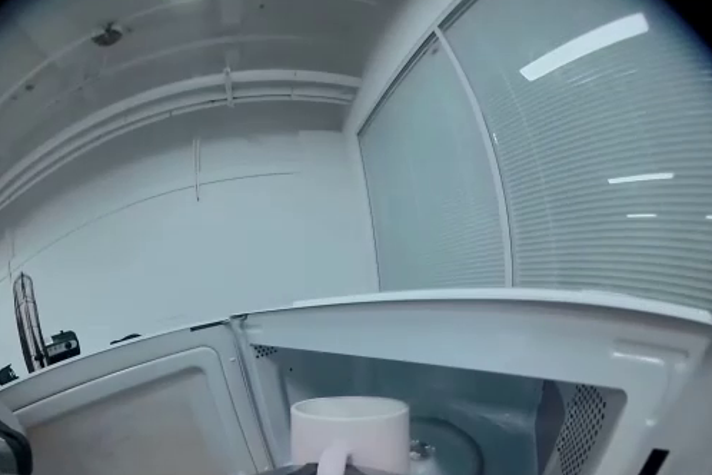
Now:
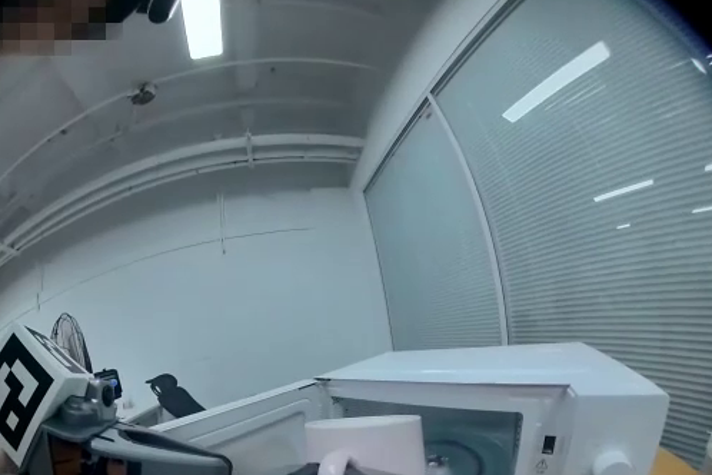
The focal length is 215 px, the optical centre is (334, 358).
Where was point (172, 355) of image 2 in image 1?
[138, 314]
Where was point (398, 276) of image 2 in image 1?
[389, 228]
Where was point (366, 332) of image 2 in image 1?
[352, 290]
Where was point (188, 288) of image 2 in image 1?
[157, 240]
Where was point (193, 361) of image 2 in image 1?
[164, 319]
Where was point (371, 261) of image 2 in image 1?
[361, 211]
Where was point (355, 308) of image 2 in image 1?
[341, 263]
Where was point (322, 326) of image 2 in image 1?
[303, 282]
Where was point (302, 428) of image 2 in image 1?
[205, 393]
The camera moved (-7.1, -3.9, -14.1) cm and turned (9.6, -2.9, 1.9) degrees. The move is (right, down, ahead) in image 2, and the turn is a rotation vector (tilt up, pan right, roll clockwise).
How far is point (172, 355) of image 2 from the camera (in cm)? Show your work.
In image 1: (138, 314)
Lens distortion: too large to triangulate
Depth by eye ≈ 167.8 cm
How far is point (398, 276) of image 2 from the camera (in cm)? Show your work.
In image 1: (389, 228)
Lens distortion: too large to triangulate
Depth by eye ≈ 158.2 cm
